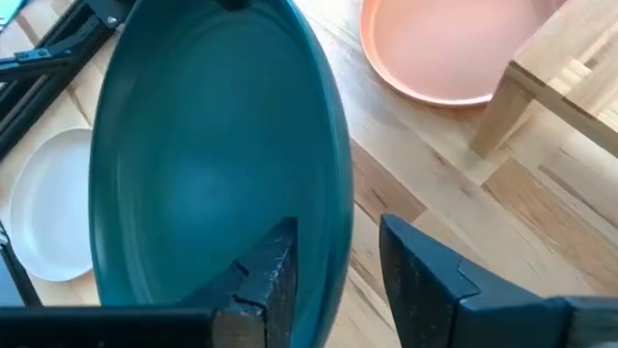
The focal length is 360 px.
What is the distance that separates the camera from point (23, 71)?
17.02 inches

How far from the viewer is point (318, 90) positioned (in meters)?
0.105

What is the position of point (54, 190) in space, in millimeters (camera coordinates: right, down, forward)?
(-333, 21, 457)

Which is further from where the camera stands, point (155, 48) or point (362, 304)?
point (362, 304)

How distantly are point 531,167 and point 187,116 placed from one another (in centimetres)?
28.3

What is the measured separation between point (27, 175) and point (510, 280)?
22.95 inches

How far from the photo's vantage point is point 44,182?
0.465 meters

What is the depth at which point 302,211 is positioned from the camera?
14.3 cm

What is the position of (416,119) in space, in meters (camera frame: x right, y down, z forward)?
(0.103, -0.053, 0.342)

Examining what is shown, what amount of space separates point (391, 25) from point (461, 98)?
0.106m

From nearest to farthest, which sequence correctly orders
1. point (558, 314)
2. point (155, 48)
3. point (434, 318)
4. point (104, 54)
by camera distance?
point (558, 314) < point (434, 318) < point (155, 48) < point (104, 54)

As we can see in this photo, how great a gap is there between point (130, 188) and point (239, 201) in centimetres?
8.3

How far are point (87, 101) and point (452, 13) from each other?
461 mm

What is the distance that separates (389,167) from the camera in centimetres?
34.1

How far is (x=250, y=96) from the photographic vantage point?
0.543 ft

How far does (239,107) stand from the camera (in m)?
0.171

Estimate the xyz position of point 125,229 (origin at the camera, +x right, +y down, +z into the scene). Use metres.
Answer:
(-0.109, 0.033, 0.210)

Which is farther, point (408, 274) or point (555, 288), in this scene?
point (555, 288)

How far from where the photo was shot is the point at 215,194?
7.21 inches

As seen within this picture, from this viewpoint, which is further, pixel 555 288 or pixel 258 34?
pixel 555 288

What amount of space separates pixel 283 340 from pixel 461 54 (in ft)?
1.111

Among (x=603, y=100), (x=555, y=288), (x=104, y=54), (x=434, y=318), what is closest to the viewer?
(x=434, y=318)

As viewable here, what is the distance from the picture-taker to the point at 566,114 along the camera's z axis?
16.4 centimetres
